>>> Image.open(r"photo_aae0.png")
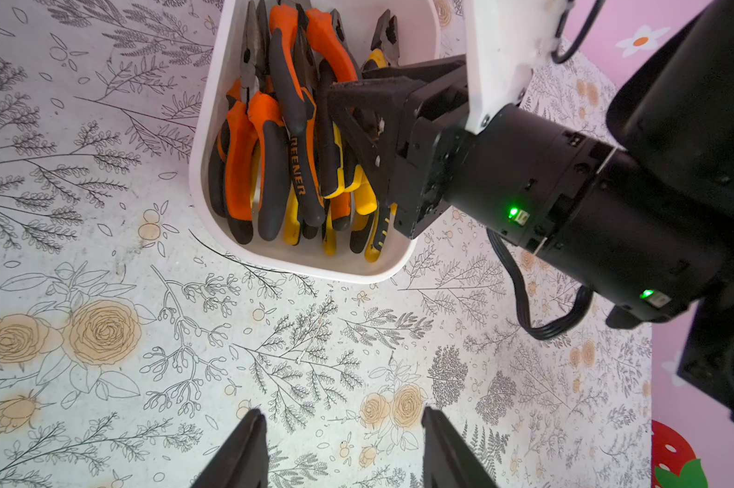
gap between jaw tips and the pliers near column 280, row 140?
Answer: My estimate: 155 millimeters.
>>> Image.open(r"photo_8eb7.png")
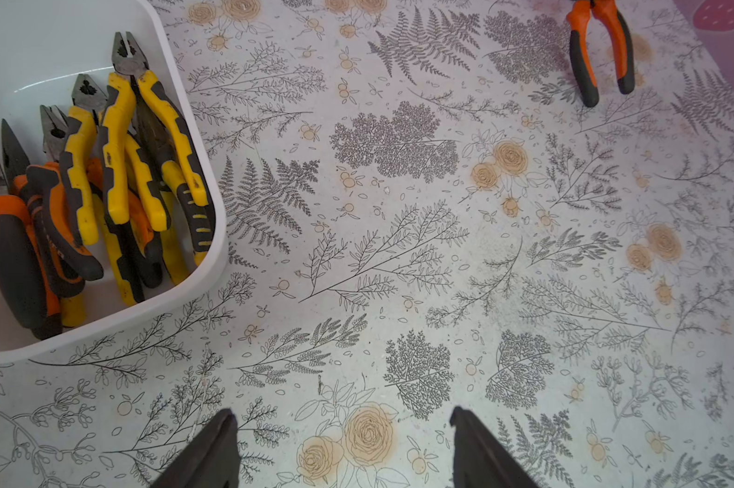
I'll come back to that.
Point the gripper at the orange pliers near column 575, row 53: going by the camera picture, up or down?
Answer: Move up in the image.
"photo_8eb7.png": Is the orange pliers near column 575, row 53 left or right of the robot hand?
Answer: Right, no doubt.
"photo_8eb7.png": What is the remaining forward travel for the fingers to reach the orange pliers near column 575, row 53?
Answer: 333 millimeters ahead.
